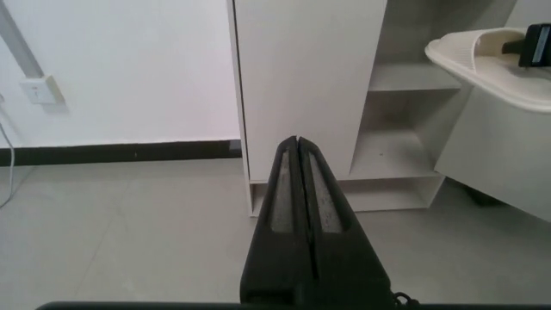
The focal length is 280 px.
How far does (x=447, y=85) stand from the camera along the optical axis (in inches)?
24.81

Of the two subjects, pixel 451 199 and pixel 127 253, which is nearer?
pixel 127 253

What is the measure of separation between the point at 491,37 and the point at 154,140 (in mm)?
913

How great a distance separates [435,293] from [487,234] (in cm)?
27.7

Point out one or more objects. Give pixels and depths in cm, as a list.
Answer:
- cabinet (310,86): 56.0 cm
- cream slippers (491,60): 37.0 cm

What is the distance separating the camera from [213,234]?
2.549 feet

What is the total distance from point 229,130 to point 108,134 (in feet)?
1.322

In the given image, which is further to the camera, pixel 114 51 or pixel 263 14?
pixel 114 51

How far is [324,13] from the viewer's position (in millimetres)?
478

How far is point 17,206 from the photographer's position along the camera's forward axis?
0.846 metres

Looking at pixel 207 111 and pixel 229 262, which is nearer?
pixel 229 262

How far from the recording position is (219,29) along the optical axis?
74.8 centimetres

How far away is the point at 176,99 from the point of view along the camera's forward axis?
864 mm

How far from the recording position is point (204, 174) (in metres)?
0.939

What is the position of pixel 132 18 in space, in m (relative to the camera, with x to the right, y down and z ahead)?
(-0.371, -0.370, 0.723)

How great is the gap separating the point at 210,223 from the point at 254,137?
323 millimetres

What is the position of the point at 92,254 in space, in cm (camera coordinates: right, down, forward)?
(-47.8, 25.0, 73.0)

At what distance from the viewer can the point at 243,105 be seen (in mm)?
567
